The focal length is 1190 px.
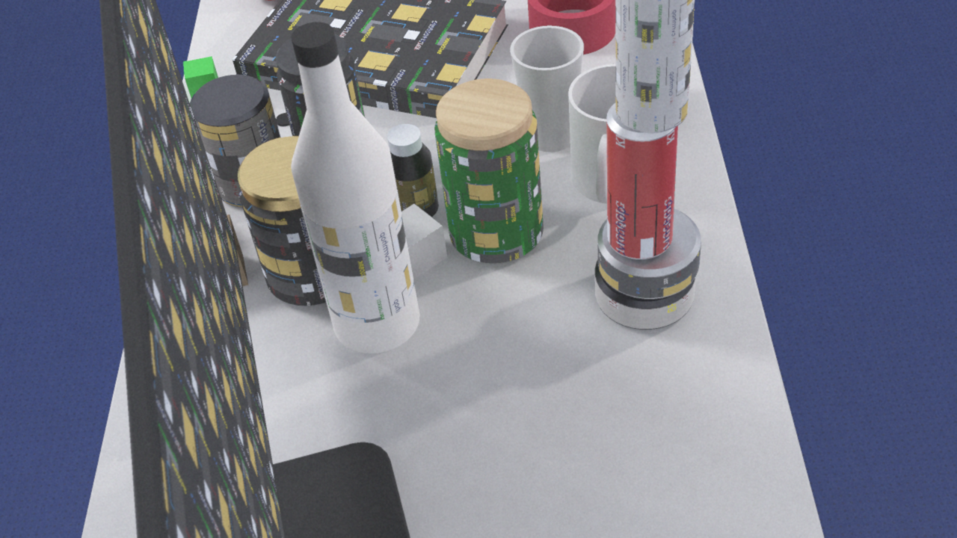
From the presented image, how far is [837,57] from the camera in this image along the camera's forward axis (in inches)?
99.91

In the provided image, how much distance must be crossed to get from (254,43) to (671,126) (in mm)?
586

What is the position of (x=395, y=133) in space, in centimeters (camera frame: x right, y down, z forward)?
(-7.5, -12.2, 106.9)

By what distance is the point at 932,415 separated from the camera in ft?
6.223

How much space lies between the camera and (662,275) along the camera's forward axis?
0.956m

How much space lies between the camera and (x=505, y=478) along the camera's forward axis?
3.002 feet

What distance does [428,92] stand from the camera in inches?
47.22

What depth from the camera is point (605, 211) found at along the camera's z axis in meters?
1.106

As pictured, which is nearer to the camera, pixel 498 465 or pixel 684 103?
pixel 684 103

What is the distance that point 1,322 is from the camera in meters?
2.210

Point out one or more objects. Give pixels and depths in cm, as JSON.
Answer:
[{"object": "cube", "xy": [199, 73], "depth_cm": 125.5}, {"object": "cup", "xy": [548, 81], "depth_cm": 109.5}]

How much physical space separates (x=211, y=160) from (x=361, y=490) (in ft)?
1.232

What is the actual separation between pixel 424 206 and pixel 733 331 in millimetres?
306

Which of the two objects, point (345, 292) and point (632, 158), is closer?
point (632, 158)

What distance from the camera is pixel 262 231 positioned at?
98.9cm

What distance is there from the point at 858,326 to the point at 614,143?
4.220 ft

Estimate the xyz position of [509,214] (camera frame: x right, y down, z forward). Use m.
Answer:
(0.027, -0.047, 1.023)

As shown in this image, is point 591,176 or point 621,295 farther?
point 591,176
